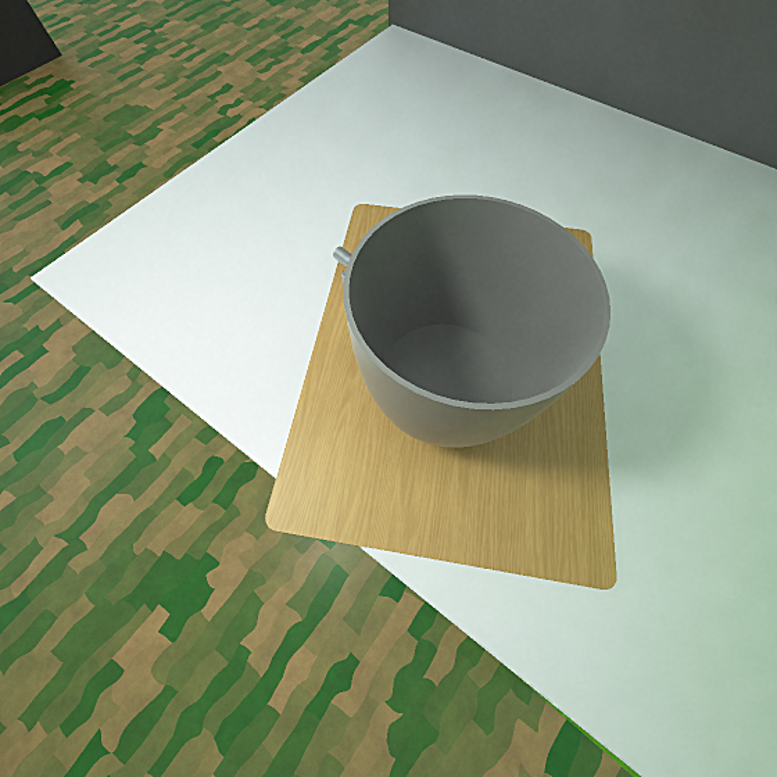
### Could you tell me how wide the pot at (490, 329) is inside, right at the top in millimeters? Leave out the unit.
208

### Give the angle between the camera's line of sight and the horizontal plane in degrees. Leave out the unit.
65

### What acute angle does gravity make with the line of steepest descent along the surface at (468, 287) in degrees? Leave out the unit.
10

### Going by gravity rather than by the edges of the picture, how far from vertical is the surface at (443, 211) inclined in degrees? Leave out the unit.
0

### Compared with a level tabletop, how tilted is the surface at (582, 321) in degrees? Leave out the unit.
89

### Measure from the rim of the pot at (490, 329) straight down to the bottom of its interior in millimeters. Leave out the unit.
174

